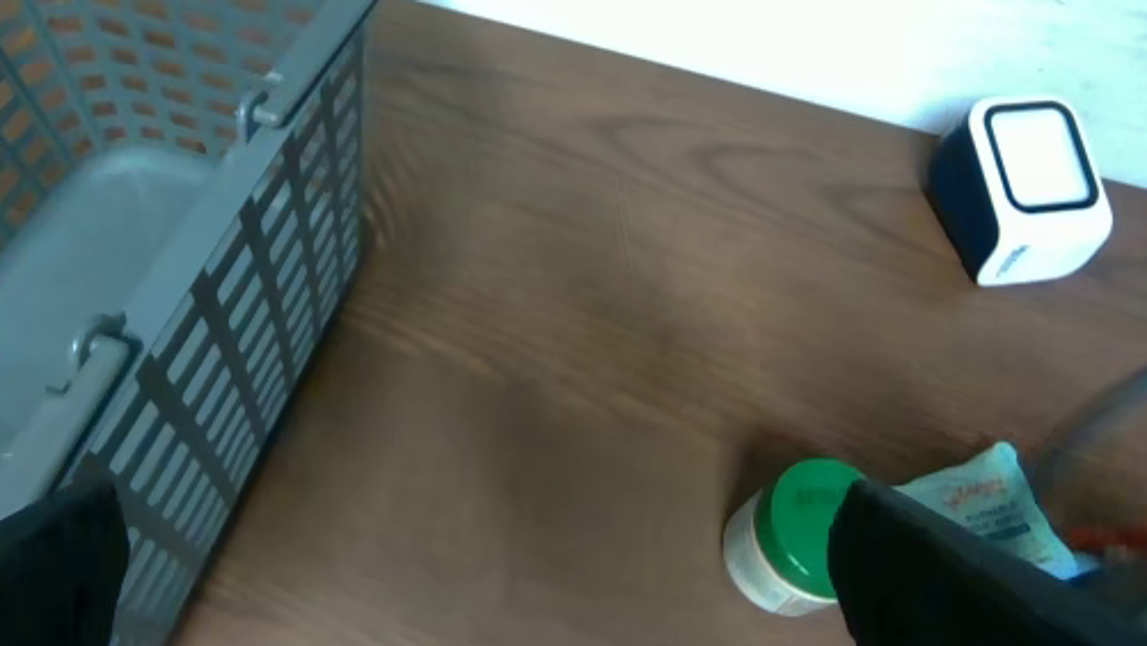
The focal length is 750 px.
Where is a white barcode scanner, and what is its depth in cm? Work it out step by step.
Location: (1013, 186)
Endpoints: (983, 102), (1046, 277)
Span in the image = sqrt((1046 - 983)^2 + (277 - 102)^2) = 186 px
Physical span: about 13.7 cm
Distance = focal length * physical span / span in the image = 750 * 13.7 / 186 = 55.2 cm
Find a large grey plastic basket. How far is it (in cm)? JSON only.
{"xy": [51, 85], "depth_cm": 48.6}
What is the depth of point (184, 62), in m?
0.468
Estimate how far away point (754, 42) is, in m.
0.633
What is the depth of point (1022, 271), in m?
0.543
